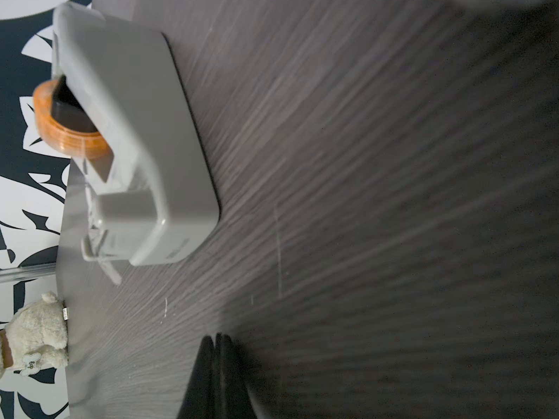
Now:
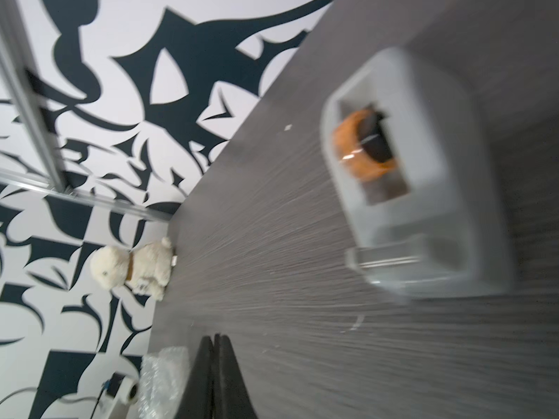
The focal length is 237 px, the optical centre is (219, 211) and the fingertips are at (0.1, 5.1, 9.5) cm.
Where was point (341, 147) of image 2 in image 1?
[46, 125]
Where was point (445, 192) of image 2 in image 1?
[128, 142]
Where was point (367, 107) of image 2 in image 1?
[60, 74]
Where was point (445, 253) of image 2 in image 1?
[137, 207]
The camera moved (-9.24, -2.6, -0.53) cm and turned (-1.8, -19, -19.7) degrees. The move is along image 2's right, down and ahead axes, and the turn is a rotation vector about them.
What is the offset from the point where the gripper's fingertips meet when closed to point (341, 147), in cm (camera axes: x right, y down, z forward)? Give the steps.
Same point in image 1: (46, 125)
Lens distortion: small
Corrected for the turn = (46, 125) rotated by (1.8, 19, 19.7) degrees = (176, 95)
Disparity in x = 176 − 341 = -165 px
Pixels from centre = 176 − 219 = -43 px
Depth = (focal length × move right − pixels from centre × move ahead) ÷ disparity = (237 × (-9.24) − (-43) × (-0.53)) ÷ (-165) = (-2189.88 − 22.79) ÷ (-165) = -2212.67 ÷ (-165) = 13.4 cm
Right of the camera ≈ 6.9 cm
Down from the camera ≈ -3.4 cm
Offset = (right, down, depth) − fingertips = (6.9, -3.4, 13.4) − (0.1, 5.1, 9.5) = (6.8, -8.5, 3.9) cm
Would closing now pinch that exact spot? no
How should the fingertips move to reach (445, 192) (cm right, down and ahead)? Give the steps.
Same point in image 1: (128, 142)
Lens distortion: small
Corrected for the turn = (128, 142) rotated by (1.8, 19, 19.7) degrees = (237, 125)
Disparity in x = 237 − 445 = -208 px
Pixels from centre = 237 − 219 = 18 px
Depth = (focal length × move right − pixels from centre × move ahead) ÷ disparity = (237 × (-9.24) − 18 × (-0.53)) ÷ (-208) = (-2189.88 − (-9.54)) ÷ (-208) = -2180.34 ÷ (-208) = 10.5 cm
Right of the camera = (x − centre x) × depth ÷ focal length = (445 − 219) × 10.5 ÷ 237 = 10.0 cm
Down from the camera = (y − centre y) × depth ÷ focal length = (192 − 211) × 10.5 ÷ 237 = -0.8 cm
Offset = (right, down, depth) − fingertips = (10.0, -0.8, 10.5) − (0.1, 5.1, 9.5) = (9.9, -5.9, 1.0) cm
Would closing now pinch that exact spot? no
